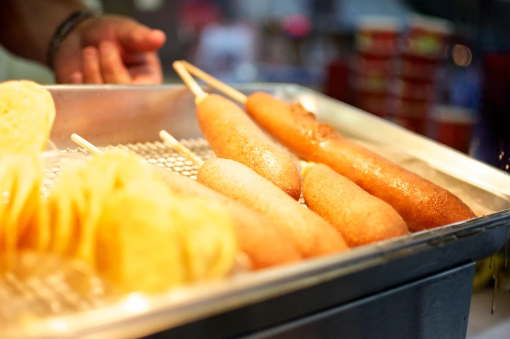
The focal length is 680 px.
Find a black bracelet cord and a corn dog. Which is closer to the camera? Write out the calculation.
Black bracelet cord: at (66, 31), depth ≈ 82.3 cm
Corn dog: at (357, 164), depth ≈ 61.7 cm
Comparison: 61.7 < 82.3
Closer to the camera: corn dog
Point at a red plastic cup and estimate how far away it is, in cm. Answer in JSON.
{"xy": [377, 36], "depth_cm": 117.4}
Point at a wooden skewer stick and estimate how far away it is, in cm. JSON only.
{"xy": [214, 82], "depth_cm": 73.5}
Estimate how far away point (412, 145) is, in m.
0.70
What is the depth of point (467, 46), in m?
1.33
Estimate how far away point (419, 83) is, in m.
1.14
